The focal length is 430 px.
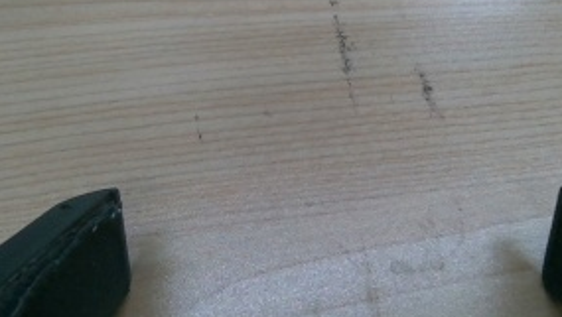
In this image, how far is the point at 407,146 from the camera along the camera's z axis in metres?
0.111

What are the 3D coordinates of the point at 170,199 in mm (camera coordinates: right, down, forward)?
(-27, 10, 106)

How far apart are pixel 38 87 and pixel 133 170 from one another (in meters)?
0.041

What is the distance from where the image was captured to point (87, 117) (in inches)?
4.64

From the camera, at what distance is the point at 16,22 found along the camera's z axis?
136mm

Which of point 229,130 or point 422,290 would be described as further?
point 229,130

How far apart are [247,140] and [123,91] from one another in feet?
0.129

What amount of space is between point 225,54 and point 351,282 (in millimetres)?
75

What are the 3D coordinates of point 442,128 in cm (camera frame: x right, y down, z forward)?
(4.3, -0.8, 11.3)

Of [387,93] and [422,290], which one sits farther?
[387,93]

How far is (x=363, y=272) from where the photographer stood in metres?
0.095

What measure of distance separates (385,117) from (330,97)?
16 millimetres

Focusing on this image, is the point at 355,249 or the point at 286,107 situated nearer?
the point at 355,249

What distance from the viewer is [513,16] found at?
0.435ft

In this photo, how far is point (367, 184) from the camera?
0.106 m

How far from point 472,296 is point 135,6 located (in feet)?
0.417

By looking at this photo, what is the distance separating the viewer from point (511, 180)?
105 millimetres

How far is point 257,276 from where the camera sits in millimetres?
96

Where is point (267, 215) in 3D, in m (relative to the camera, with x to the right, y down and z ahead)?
(-0.003, 0.014, 0.103)

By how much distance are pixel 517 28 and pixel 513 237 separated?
6.9 centimetres

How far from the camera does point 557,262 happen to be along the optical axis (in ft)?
0.278
